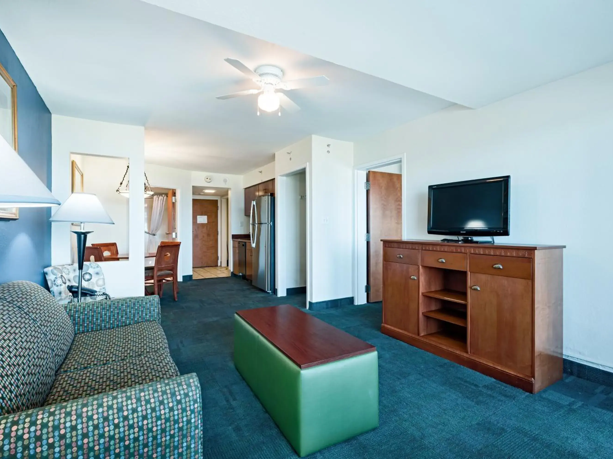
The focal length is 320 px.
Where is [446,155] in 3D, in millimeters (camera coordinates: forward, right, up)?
(3291, 1481, 784)

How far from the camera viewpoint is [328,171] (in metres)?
4.50

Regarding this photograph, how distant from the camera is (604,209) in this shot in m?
2.23

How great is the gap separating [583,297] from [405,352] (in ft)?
4.73

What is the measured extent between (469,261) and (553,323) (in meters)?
0.72

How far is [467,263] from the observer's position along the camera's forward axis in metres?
2.56

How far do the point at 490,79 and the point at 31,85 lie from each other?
12.4 feet

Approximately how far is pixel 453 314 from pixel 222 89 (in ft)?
9.78

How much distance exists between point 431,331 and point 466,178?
1560 millimetres

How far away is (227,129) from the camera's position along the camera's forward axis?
4058 millimetres

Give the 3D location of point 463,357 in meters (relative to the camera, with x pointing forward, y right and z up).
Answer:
(2.58, 1.30, -1.06)

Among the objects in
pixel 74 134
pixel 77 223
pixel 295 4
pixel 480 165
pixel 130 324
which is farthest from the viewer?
pixel 77 223

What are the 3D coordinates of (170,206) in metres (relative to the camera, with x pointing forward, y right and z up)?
(6.85, -2.92, 0.50)

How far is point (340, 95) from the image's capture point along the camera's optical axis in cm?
300

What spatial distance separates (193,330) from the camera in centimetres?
351

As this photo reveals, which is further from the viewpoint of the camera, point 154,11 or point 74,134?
point 74,134

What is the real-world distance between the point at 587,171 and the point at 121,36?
3.42 m

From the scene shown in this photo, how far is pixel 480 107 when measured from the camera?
297 cm

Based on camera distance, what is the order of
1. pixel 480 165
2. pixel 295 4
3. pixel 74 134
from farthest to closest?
pixel 74 134 → pixel 480 165 → pixel 295 4

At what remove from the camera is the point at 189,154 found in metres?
5.43

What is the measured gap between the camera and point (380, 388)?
2239 millimetres

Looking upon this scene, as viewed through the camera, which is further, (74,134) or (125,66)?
(74,134)

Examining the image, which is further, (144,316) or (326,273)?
(326,273)
